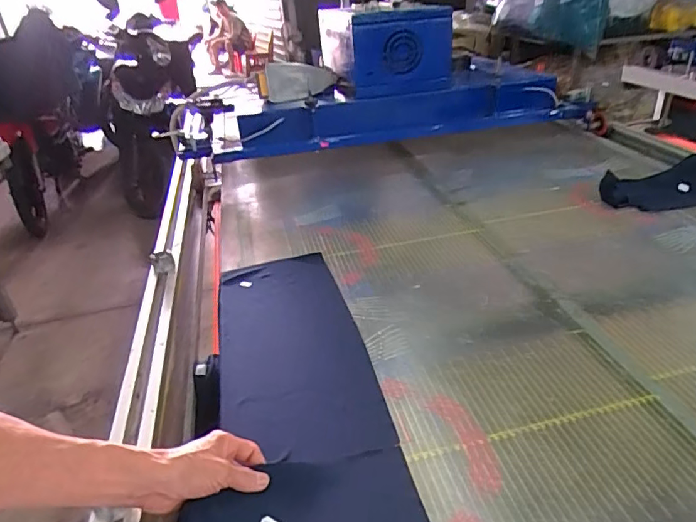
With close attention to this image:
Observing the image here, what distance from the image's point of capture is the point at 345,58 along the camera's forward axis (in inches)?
64.24

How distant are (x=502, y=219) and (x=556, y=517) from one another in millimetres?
705

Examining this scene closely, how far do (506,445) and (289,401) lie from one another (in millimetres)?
274

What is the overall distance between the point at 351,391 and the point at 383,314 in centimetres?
17.3

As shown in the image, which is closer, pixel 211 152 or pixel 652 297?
pixel 652 297

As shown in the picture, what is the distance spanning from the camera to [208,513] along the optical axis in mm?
505

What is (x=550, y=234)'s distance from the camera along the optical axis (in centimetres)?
105.6

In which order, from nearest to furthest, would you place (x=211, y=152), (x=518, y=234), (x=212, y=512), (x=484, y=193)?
(x=212, y=512)
(x=518, y=234)
(x=484, y=193)
(x=211, y=152)

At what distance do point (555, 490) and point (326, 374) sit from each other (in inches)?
12.63

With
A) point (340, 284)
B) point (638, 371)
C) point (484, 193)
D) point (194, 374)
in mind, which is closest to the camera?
point (638, 371)

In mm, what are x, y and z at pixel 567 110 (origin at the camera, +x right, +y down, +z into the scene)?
(724, -495, 1622)

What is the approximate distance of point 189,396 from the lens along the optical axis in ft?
2.343

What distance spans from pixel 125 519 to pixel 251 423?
0.551ft

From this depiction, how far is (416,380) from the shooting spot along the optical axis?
0.670m

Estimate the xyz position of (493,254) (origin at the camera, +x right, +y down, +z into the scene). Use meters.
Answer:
(0.299, -0.013, 1.013)

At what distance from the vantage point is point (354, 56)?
1.510 meters

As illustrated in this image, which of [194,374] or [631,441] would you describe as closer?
[631,441]

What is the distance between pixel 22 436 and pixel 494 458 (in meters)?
0.463

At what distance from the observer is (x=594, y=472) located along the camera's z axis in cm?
53.1

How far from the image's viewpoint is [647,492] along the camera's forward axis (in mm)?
509

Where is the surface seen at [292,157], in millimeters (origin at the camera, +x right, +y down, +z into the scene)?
(-166, -312, 1516)

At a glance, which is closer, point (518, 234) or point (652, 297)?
point (652, 297)

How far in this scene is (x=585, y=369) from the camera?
661mm
